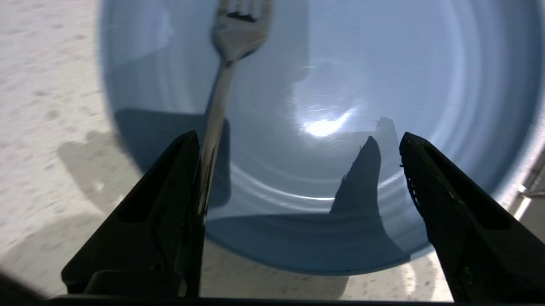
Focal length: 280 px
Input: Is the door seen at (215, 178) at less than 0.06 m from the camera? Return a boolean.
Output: I'd need a view that shows the door, and this one doesn't.
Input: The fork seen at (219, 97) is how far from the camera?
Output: Roughly 0.133 m.
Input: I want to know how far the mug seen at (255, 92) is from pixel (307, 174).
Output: I can't see the mug here.
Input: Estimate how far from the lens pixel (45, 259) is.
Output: Looks like 0.133 m.
